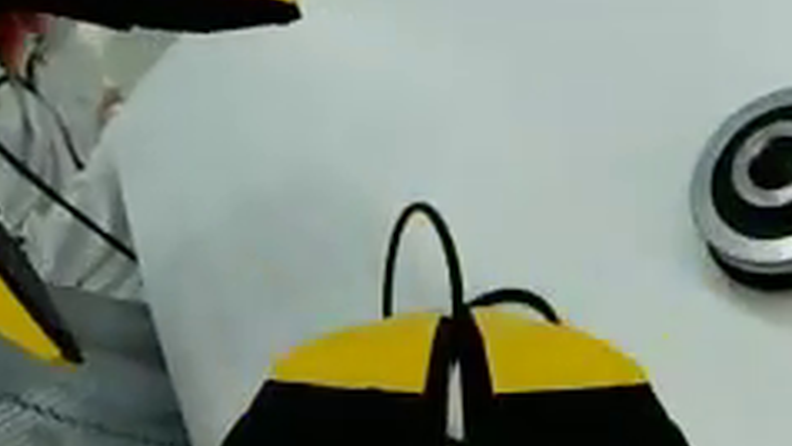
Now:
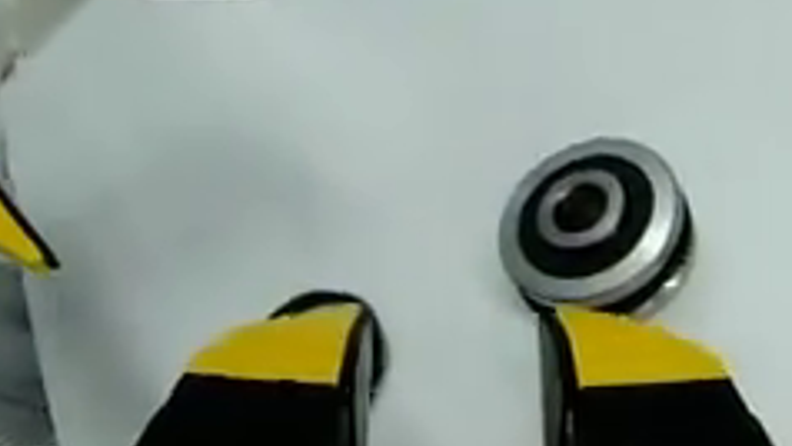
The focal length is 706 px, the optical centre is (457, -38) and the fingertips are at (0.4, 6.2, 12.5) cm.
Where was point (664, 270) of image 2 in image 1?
out of view
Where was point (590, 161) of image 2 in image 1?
[785, 111]
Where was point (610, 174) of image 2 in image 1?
out of view
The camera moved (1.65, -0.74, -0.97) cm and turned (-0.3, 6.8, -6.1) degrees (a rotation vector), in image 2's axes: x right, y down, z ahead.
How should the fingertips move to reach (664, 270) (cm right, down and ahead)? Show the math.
Match in image 1: out of view, so can't triangulate
Estimated depth ≈ 13.3 cm
Right of the camera ≈ 4.3 cm
Down from the camera ≈ 6.4 cm
Offset = (right, down, depth) - fingertips = (4.3, 6.4, 13.3) - (0.4, 6.2, 12.5) = (3.9, 0.2, 0.8) cm
Would the fingertips close on that exact spot? maybe
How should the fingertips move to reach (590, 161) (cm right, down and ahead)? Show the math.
Match in image 1: (785, 111)
Lens distortion: too large to triangulate
Estimated depth ≈ 15.3 cm
Right of the camera ≈ 3.0 cm
Down from the camera ≈ 4.5 cm
Offset = (right, down, depth) - fingertips = (3.0, 4.5, 15.3) - (0.4, 6.2, 12.5) = (2.6, -1.7, 2.8) cm
Would the fingertips close on that exact spot? no
